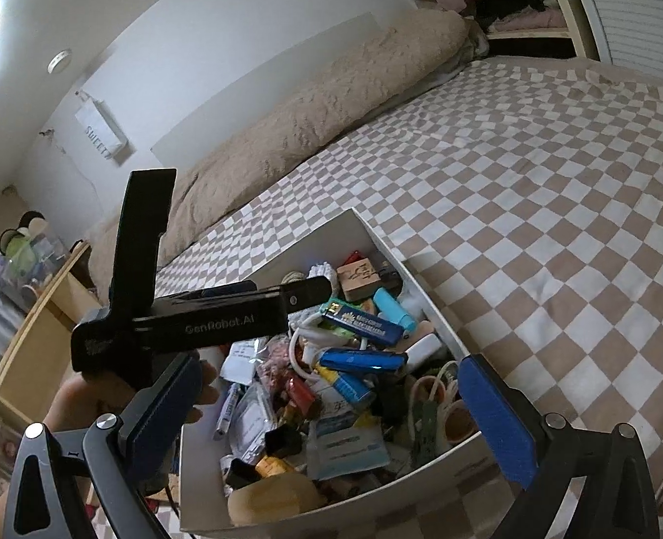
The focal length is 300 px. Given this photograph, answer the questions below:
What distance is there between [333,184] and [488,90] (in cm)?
52.5

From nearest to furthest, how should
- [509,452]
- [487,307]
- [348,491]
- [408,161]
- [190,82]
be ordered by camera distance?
[509,452]
[348,491]
[487,307]
[408,161]
[190,82]

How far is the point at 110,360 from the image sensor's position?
0.373ft

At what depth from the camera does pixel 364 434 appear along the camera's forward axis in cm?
19.6

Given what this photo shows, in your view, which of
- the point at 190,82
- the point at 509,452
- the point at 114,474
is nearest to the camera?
the point at 114,474

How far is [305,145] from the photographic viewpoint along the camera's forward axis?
93.1cm

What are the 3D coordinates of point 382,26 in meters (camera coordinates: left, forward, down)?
(-0.224, 1.007, -1.072)

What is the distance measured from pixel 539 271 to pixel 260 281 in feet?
1.129

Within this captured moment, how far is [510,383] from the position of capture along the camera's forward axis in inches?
8.52

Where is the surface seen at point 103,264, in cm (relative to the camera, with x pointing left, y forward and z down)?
(98.0, 103.5, -2.1)

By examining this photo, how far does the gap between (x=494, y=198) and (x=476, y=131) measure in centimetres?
25.2

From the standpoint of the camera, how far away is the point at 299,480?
7.16 inches

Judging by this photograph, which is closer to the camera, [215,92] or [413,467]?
[413,467]

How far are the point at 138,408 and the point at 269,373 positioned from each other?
23.7cm

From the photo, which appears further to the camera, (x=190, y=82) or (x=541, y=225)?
(x=190, y=82)

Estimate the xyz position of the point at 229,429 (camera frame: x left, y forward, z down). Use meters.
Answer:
(0.112, 0.287, 0.175)

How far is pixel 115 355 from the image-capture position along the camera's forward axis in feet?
0.380

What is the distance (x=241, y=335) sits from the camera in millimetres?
140

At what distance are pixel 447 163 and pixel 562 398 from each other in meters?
0.462

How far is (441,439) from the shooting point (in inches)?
6.67

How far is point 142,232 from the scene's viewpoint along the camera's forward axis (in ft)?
0.434

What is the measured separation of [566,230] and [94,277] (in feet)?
5.141

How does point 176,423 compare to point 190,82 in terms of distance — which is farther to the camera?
point 190,82
